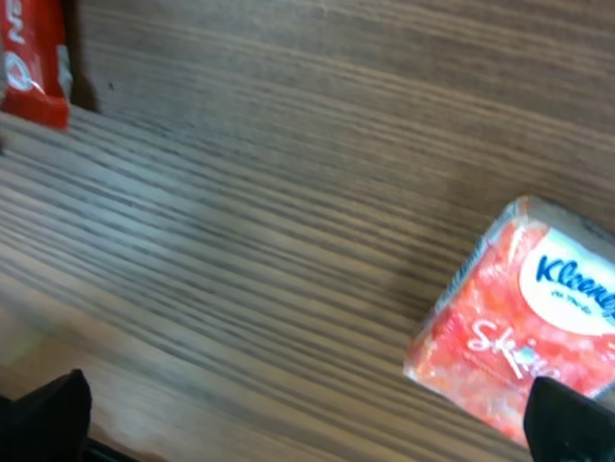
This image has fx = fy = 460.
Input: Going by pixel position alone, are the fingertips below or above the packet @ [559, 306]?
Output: In the photo, the fingertips are below the packet @ [559, 306].
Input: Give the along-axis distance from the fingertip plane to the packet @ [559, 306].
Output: In the gripper's forward direction, the gap from the tips to the packet @ [559, 306] measures 1.6 inches.
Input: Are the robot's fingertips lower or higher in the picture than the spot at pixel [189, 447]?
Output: In the picture, the robot's fingertips appear higher than the spot at pixel [189, 447].
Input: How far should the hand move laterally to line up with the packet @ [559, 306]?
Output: I need to move sideways to line up with the packet @ [559, 306], and the move is 2.9 inches to the right.
